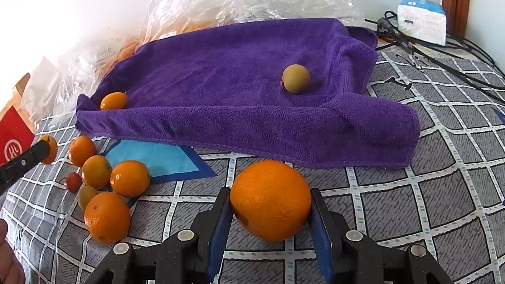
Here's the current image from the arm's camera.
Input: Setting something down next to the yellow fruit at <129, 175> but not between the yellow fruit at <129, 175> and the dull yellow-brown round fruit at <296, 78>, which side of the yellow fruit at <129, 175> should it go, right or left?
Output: left
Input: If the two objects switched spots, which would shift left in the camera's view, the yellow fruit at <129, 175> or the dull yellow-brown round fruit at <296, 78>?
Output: the dull yellow-brown round fruit
